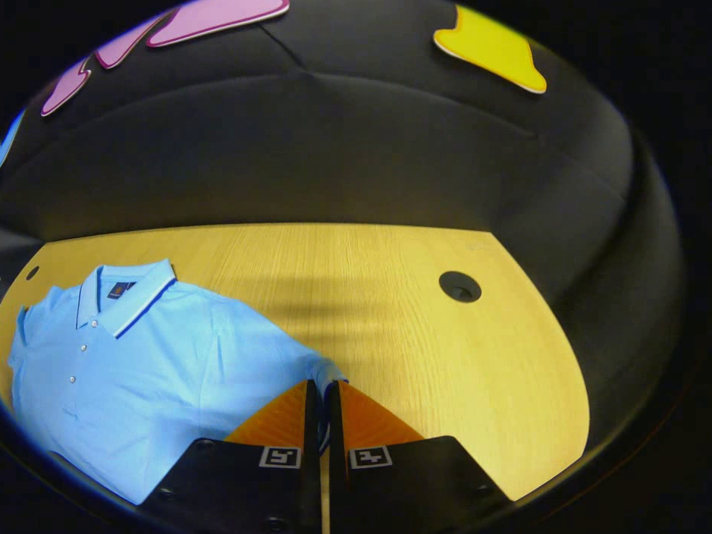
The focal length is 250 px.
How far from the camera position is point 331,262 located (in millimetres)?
296

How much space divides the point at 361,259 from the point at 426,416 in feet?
0.714

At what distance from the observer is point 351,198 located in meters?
0.325

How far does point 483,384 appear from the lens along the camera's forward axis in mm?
178

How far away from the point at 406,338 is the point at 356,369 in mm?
59

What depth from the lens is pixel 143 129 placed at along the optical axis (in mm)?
156

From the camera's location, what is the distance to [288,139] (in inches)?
9.12

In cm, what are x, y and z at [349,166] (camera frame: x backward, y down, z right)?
(-27.7, -14.0, -0.4)

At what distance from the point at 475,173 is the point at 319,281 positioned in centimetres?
27.3

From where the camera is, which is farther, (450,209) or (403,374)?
(450,209)

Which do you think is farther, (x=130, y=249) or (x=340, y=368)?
(x=130, y=249)

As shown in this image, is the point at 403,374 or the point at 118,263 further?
the point at 118,263

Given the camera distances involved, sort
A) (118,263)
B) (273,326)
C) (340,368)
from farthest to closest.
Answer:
(118,263)
(273,326)
(340,368)

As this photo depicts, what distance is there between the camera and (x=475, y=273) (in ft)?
1.015

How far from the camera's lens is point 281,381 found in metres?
0.167

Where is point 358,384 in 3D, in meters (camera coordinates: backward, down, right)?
(-0.174, 0.106, 0.005)

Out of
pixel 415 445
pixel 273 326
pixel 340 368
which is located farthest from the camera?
pixel 273 326

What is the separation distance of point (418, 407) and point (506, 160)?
35.7 centimetres

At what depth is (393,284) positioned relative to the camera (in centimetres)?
27.7

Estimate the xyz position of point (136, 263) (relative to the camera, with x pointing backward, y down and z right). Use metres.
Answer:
(-0.255, -0.009, -0.325)

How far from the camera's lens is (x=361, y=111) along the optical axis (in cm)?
21.1

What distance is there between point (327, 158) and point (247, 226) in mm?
179

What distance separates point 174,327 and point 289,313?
4.81 inches
